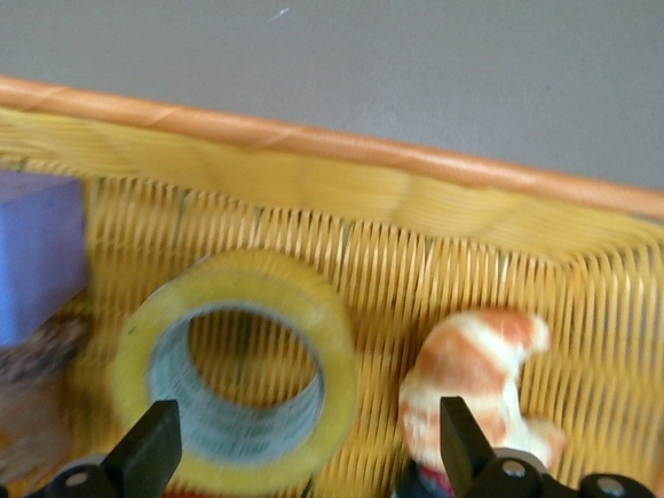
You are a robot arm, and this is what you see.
**Camera-to-tape at x=336, y=345 range?**
19.6 centimetres.

**distance from the croissant at x=475, y=362 to the purple block at x=17, y=253?**
20.2 centimetres.

**If I'm looking through this camera, how far away is the croissant at x=475, y=362?**
20.3 centimetres.

**what depth is point x=529, y=258 at**
22.8 centimetres.

**dist point x=651, y=80 to the tape at x=336, y=345?**
20.9 centimetres.

**Along the viewing direction, how far away is the purple block at x=17, y=253?**
18.1 centimetres.

**Depth check: which is nearer the camera, point x=605, y=187 or point x=269, y=401?**
Point x=605, y=187.

**Depth estimate for point x=406, y=305, please.**
23.5 centimetres.

